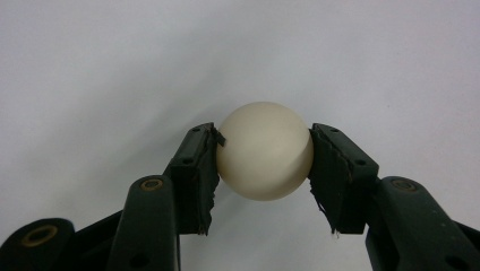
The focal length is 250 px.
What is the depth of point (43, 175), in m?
0.15
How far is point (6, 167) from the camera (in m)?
0.15
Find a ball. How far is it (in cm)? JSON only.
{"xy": [265, 153], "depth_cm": 8.8}
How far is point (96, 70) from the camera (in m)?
0.16
